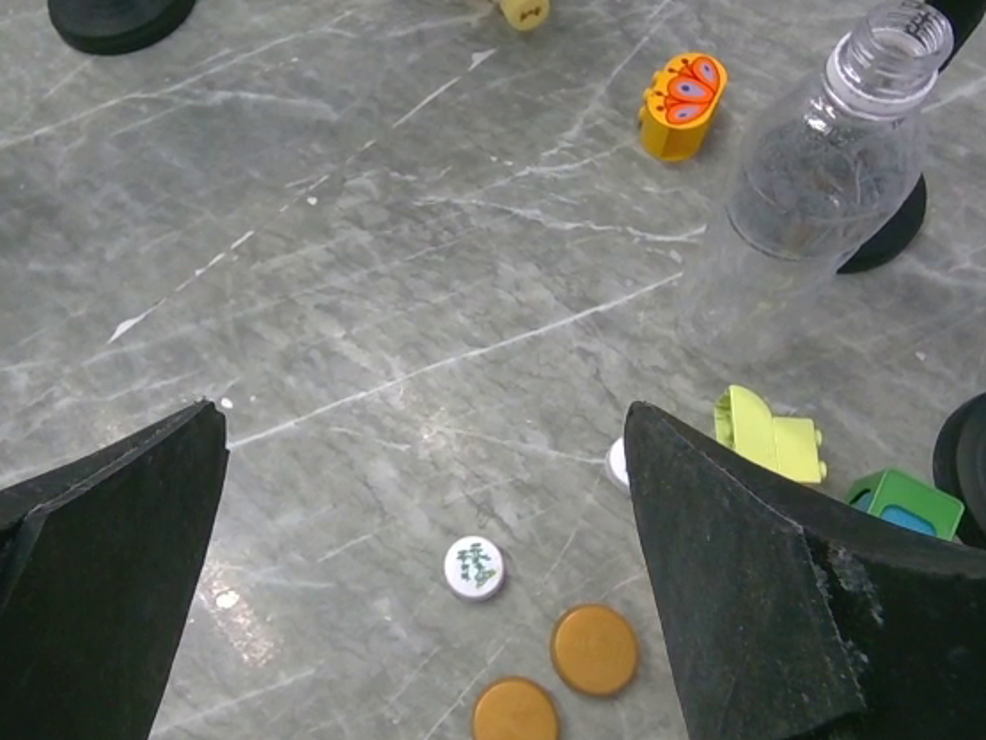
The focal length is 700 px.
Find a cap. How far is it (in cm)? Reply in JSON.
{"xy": [524, 0], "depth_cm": 46.5}
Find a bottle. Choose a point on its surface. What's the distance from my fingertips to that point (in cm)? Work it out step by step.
Where the fingertips would meet: pixel (422, 420), depth ≈ 14.9 cm
Bottle: pixel (830, 160), depth ≈ 23.8 cm
Ahead = object depth - fingertip depth = 23.8 - 14.9 = 8.9 cm
Right of the fingertips ≈ 13.7 cm
Down from the fingertips ≈ -7.8 cm
Straight-line distance = √(ahead² + right² + down²) = √(8.9² + 13.7² + (-7.8)²) = 18.1 cm
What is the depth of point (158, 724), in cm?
33.3
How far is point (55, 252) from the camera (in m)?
0.45
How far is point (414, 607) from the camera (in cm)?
34.6
